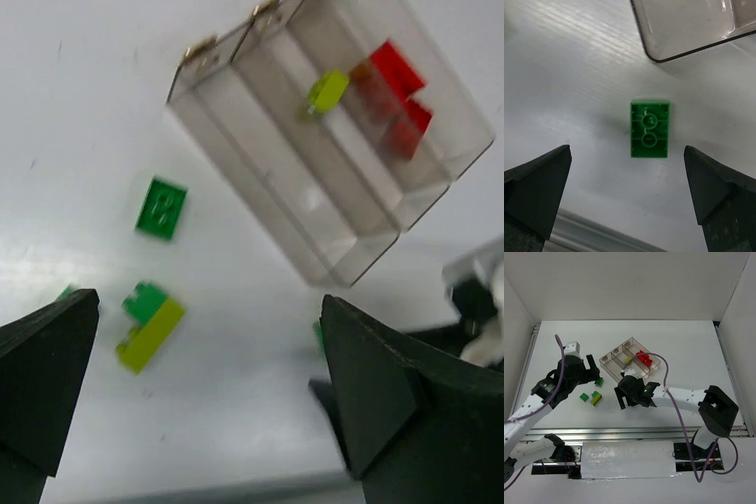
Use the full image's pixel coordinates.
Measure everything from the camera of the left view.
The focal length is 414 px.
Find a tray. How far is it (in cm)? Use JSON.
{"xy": [266, 158], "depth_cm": 39.9}
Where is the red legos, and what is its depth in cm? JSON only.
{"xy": [394, 93], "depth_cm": 41.3}
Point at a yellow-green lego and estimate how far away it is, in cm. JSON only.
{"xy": [326, 91], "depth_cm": 38.6}
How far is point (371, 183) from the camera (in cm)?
43.3
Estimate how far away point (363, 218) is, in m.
0.397
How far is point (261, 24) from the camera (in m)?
0.362
